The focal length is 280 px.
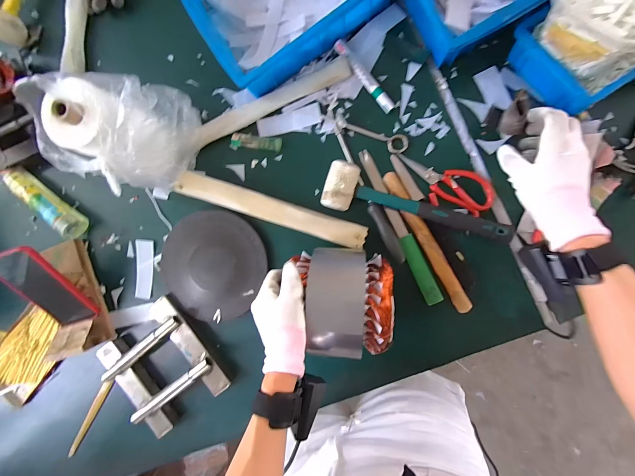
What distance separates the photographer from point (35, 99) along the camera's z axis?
0.371 m

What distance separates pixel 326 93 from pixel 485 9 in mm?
239

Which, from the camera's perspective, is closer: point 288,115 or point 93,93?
point 93,93

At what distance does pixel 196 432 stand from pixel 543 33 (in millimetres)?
844

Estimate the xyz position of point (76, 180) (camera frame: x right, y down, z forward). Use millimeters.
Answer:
(-464, -111, 546)

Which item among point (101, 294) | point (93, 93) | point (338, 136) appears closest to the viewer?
point (93, 93)

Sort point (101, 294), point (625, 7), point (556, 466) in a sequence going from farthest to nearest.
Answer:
point (556, 466) → point (101, 294) → point (625, 7)

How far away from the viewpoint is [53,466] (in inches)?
21.96

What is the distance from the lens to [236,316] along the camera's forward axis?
0.501m

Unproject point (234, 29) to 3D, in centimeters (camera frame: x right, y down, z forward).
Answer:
(-13.2, -33.4, 45.4)

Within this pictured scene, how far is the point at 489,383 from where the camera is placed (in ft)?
3.664

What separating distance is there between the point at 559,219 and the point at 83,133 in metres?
0.583

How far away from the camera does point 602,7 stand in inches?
11.88

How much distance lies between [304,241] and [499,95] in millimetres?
380

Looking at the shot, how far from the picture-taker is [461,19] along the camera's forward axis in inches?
14.56

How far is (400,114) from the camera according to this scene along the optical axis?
0.461 metres

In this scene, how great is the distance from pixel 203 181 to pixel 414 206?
34.6 cm

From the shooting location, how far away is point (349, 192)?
0.444 m

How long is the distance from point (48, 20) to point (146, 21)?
191mm

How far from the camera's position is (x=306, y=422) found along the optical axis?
13.56 inches

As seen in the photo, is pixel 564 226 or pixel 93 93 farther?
pixel 93 93

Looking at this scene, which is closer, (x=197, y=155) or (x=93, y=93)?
(x=93, y=93)

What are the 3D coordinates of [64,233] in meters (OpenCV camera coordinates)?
(-0.455, -0.007, 0.510)
